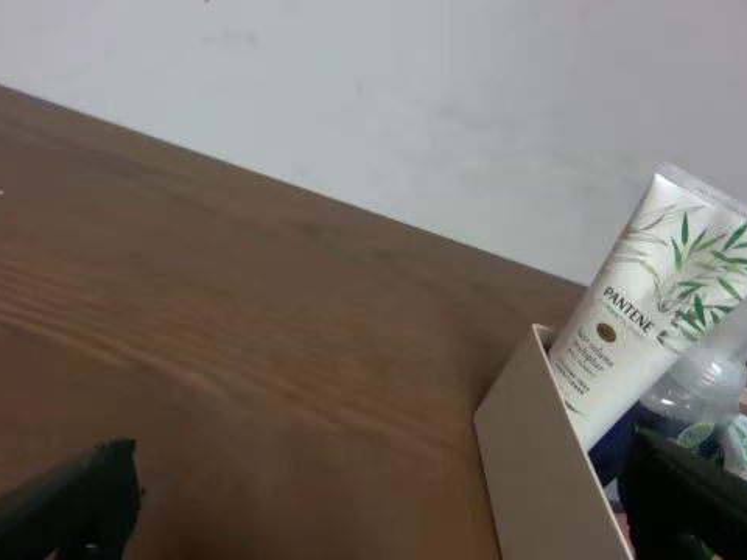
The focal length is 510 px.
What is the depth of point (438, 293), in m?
0.509
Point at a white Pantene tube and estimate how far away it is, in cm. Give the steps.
Location: (699, 249)
Edges: (555, 376), (736, 203)
Span in pixels = sqrt((736 - 555)^2 + (376 - 203)^2) = 250 px
True span: about 12.4 cm
Distance from the camera = focal length * true span / span in pixels = 510 * 12.4 / 250 = 25.3 cm
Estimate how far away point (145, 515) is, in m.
0.236
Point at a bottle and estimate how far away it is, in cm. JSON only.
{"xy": [688, 406], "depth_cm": 28.7}
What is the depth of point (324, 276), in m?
0.462
